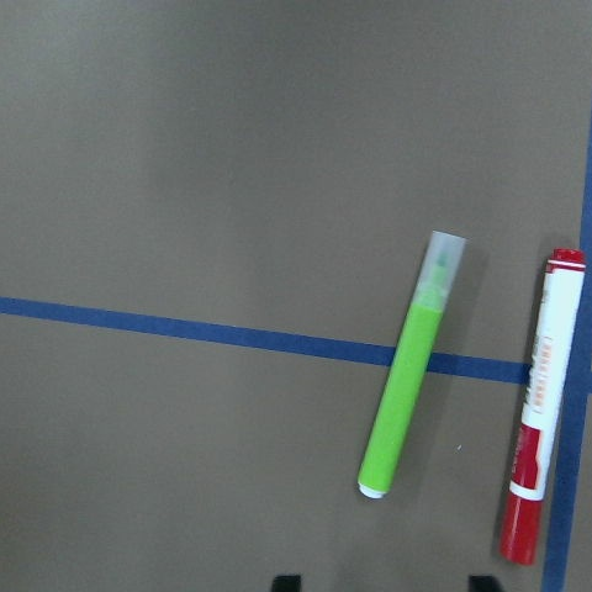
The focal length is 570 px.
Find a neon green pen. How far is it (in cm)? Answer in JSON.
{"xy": [445, 249], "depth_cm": 27.2}
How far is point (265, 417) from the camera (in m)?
0.30
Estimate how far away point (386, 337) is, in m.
0.28
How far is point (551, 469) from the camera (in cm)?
26.7
